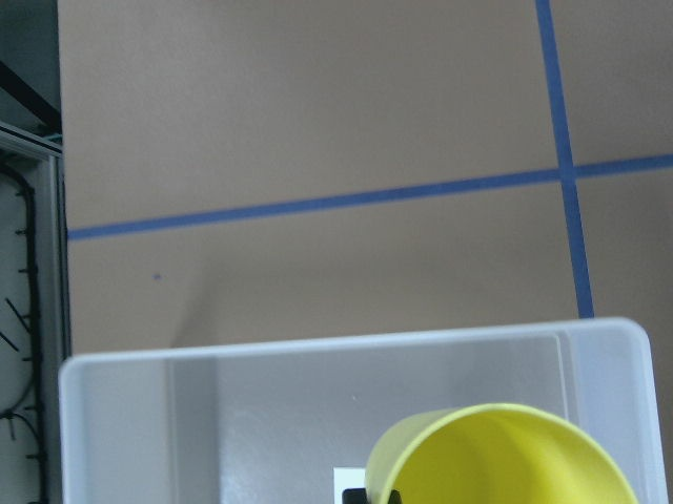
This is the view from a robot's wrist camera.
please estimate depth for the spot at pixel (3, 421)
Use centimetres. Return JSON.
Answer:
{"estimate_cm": 120.7}
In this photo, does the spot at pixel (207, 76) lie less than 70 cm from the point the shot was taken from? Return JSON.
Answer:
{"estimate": true}
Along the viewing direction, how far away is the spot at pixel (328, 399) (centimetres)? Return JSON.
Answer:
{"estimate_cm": 36.2}
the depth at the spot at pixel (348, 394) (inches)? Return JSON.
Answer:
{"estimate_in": 14.2}
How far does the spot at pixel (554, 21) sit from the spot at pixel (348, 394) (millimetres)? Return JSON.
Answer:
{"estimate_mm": 313}
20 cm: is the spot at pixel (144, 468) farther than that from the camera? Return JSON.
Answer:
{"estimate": true}
